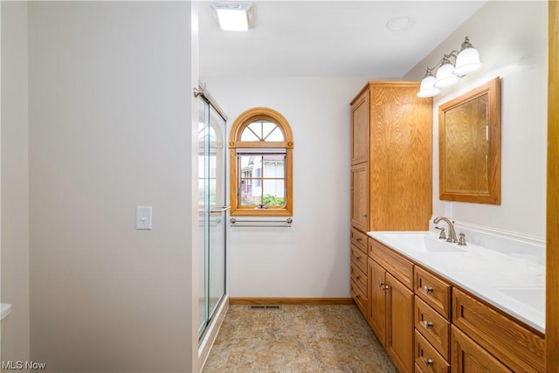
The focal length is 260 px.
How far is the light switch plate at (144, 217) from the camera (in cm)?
138.0
